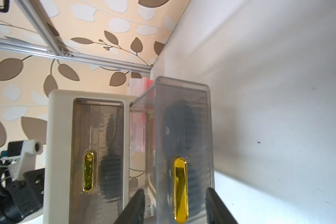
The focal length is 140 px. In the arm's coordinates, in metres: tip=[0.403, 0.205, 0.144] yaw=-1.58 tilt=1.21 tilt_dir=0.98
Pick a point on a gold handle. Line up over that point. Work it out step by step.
Gold handle: at (180, 190)
Where the gripper would land: (284, 175)
Offset right in the picture ≈ -0.019 m
Offset up in the picture ≈ -0.004 m
Picture right, in the arm's axes = (cos(yaw), sin(yaw)) = (cos(-1.58), sin(-1.58)) = (-0.009, -1.000)
Picture up, in the arm's axes = (-sin(yaw), cos(yaw)) = (1.000, -0.009)
Move = offset right × picture right + offset up × picture up = -0.019 × (-0.009, -1.000) + (-0.004) × (1.000, -0.009) = (-0.004, 0.019) m
Target = tip + move = (0.403, 0.205) + (-0.004, 0.019) = (0.399, 0.224) m
Length of the move = √((-0.004)² + 0.019²) = 0.019 m
Lined up before the move (within 0.02 m)? 0.019 < 0.02, so yes
